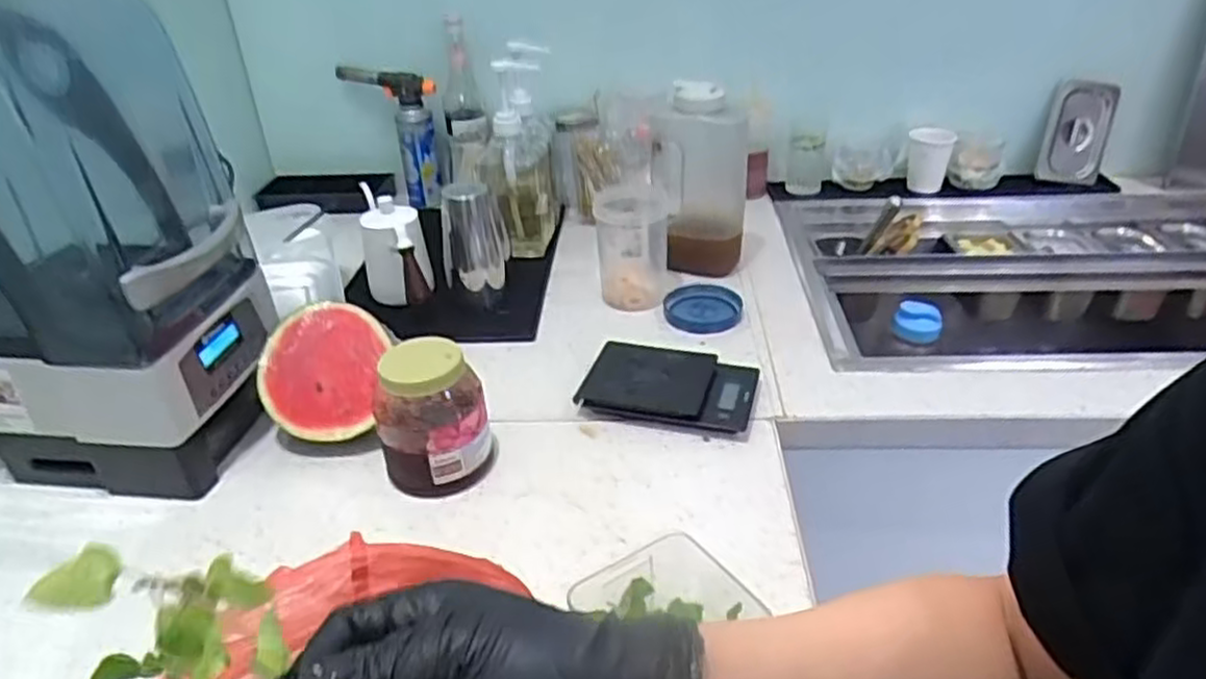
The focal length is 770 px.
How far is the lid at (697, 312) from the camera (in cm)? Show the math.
Edges: (662, 308), (743, 308)
Physical span ≈ 10.8 cm
Span in pixels = 743 - 662 = 81 px
Depth = focal length × physical span / span in pixels = 770 × 10.8 / 81 = 102.7 cm
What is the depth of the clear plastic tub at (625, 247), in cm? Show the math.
Edges: (627, 183), (640, 311)
Physical span ≈ 18.1 cm
Span in pixels = √((640 - 627)² + (311 - 183)²) = 129 px
Depth = focal length × physical span / span in pixels = 770 × 18.1 / 129 = 108.0 cm
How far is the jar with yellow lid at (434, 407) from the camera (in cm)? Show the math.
Edges: (434, 336), (434, 497)
Physical span ≈ 16.1 cm
Span in pixels = 497 - 336 = 161 px
Depth = focal length × physical span / span in pixels = 770 × 16.1 / 161 = 77.0 cm
